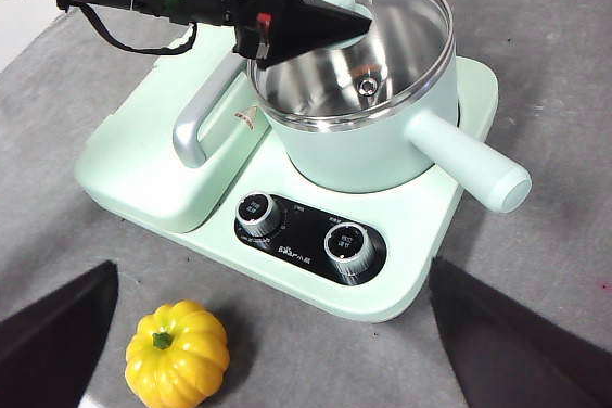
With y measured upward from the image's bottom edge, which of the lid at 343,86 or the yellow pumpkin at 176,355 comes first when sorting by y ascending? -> the yellow pumpkin
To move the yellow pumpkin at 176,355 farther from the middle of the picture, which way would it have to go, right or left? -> left
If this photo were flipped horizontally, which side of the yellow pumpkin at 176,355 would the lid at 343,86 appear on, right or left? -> left
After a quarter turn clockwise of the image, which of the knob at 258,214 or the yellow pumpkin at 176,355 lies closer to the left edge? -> the yellow pumpkin
